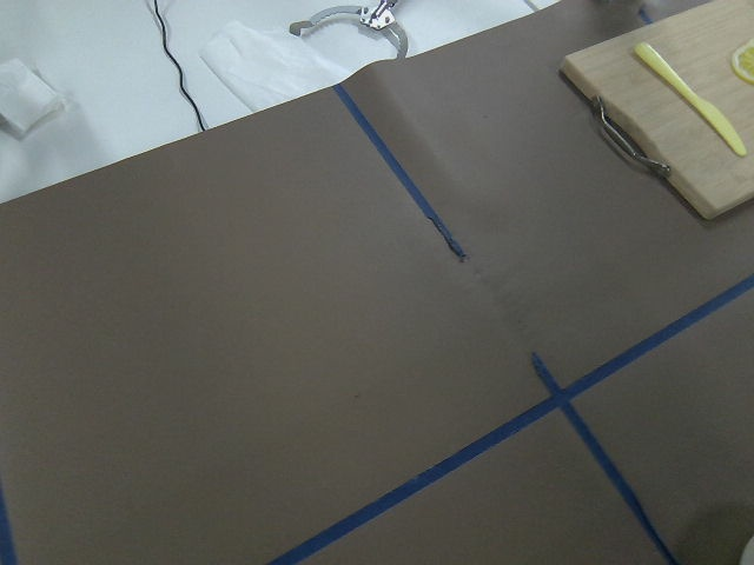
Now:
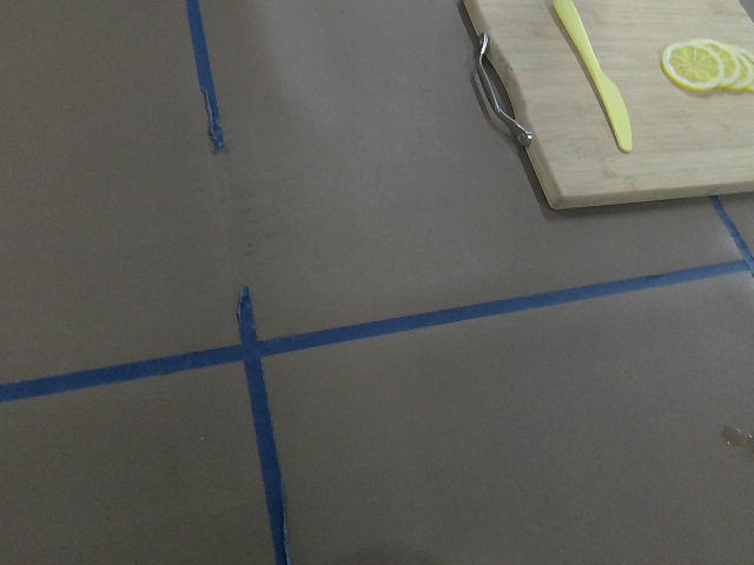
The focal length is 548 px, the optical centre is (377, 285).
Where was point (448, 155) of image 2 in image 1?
[615, 204]
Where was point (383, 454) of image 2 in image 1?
[681, 442]
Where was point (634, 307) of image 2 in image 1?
out of view
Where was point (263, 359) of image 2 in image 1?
[572, 401]
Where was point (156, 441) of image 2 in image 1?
[536, 480]
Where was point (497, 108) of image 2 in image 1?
[634, 154]
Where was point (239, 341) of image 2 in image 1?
[550, 394]
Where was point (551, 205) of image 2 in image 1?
[706, 217]
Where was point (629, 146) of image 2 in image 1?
[744, 150]
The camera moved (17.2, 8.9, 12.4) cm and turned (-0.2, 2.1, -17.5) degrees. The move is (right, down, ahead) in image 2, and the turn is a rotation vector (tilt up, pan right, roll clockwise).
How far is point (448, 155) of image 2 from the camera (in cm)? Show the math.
Match in image 1: (615, 204)
Lens distortion: small
Corrected for the turn = (615, 204) rotated by (0.2, -2.1, 17.5) degrees = (605, 275)
Disparity in x = 605 - 448 = 157 px
Pixels from centre = 605 - 377 = 228 px
Depth = (focal length × move right - pixels from centre × move ahead) / disparity = (548 × 17.2 - 228 × 12.4) / 157 = (9425.6 - 2827.2) / 157 = 6598.4 / 157 = 42.0 cm
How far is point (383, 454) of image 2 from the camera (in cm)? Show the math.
Match in image 1: (681, 442)
Lens distortion: small
Corrected for the turn = (681, 442) rotated by (0.2, -2.1, 17.5) degrees = (596, 517)
Disparity in x = 596 - 383 = 213 px
Pixels from centre = 596 - 377 = 219 px
Depth = (focal length × move right - pixels from centre × move ahead) / disparity = (548 × 17.2 - 219 × 12.4) / 213 = (9425.6 - 2715.6) / 213 = 6710 / 213 = 31.5 cm
